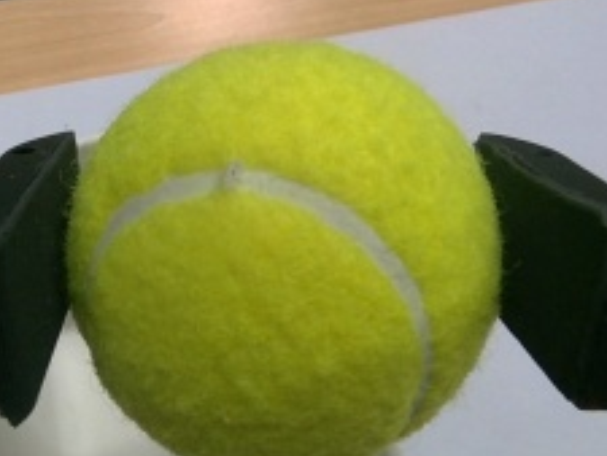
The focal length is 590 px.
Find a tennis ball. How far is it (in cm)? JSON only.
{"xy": [281, 244], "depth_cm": 7.5}
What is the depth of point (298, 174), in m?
0.08
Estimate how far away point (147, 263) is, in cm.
8.2
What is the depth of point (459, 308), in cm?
8.3
